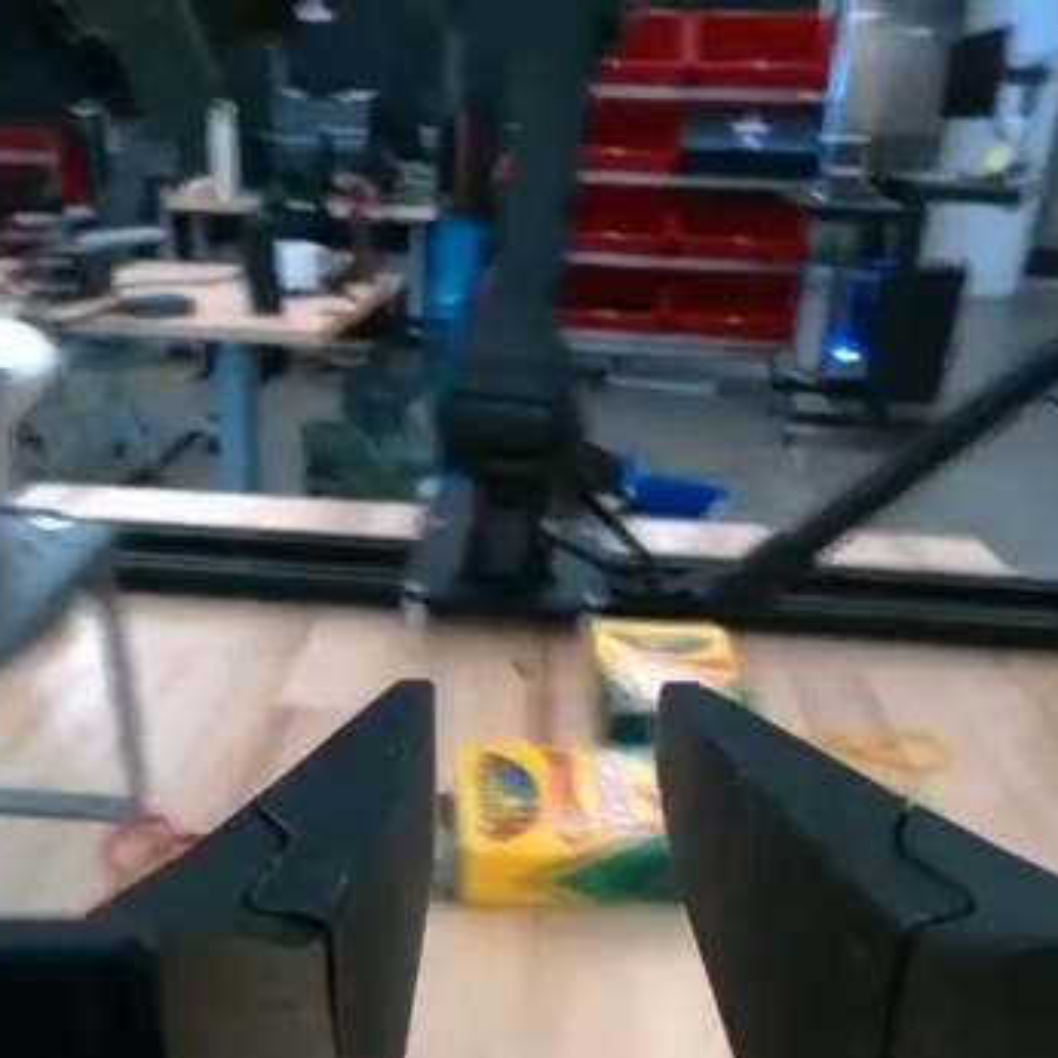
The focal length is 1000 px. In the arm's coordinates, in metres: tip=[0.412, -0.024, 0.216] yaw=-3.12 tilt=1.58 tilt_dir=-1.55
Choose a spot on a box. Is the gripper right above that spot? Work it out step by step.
Box: at (559, 823)
Going straight down, the gripper lands: below the image
Gap right in the image ≈ 0.030 m
Gap up in the image ≈ 0.242 m
Image right, in the arm's axes = (cos(yaw), sin(yaw)) = (cos(-3.12), sin(-3.12)) = (-1.000, -0.022)
Image up, in the arm's axes = (-sin(yaw), cos(yaw)) = (0.022, -1.000)
Move = gap right * image right + gap up * image up = 0.030 * (-1.000, -0.022) + 0.242 * (0.022, -1.000) = (-0.025, -0.243) m
Goal = tip + move = (0.412, -0.024) + (-0.025, -0.243) = (0.387, -0.267) m
Distance to move = sqrt((-0.025)^2 + (-0.243)^2) = 0.244 m
Lined up (within 0.02 m)? 0.244 >= 0.02, so no
